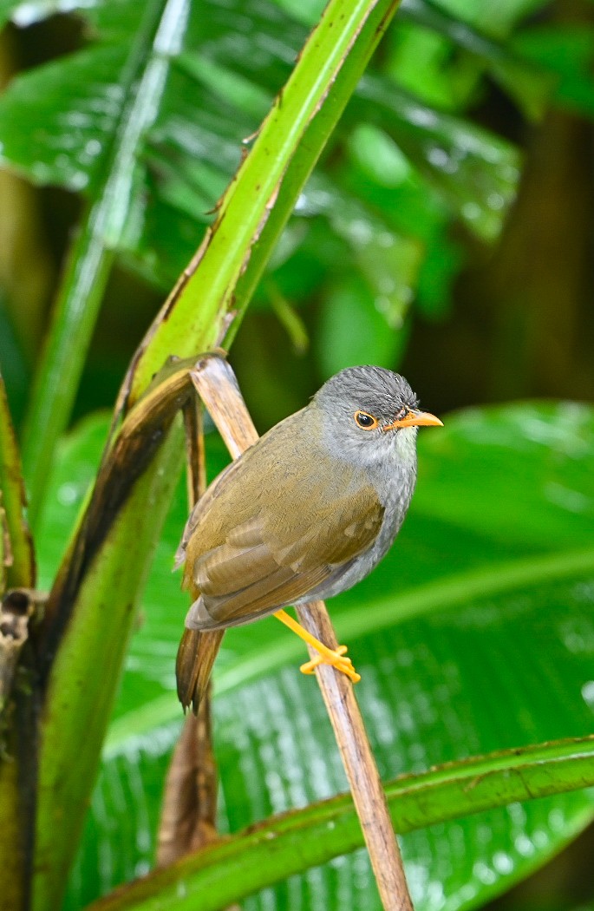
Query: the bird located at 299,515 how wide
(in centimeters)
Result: 6.1
